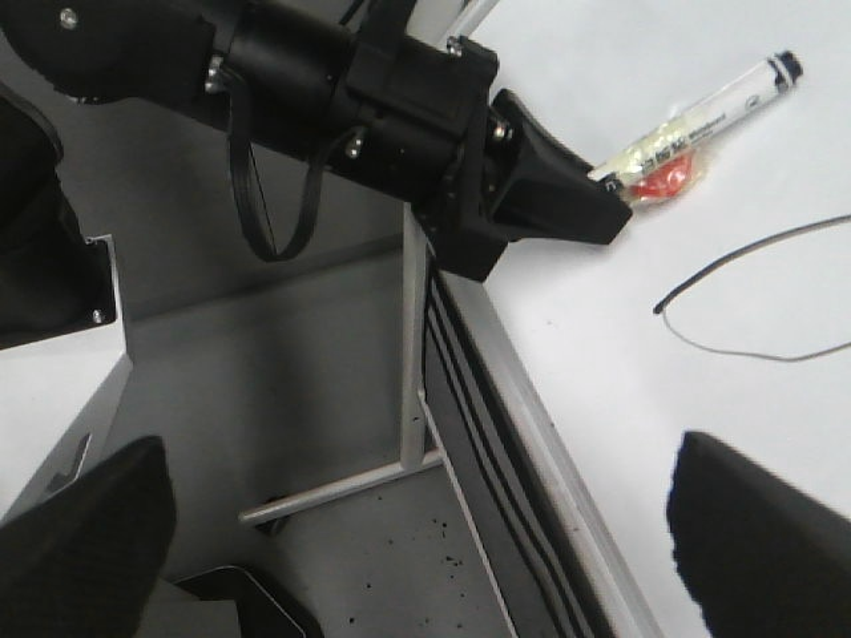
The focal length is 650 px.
the pen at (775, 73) offset from fingertips (cm) = right 14.2, up 6.5, forward 18.3
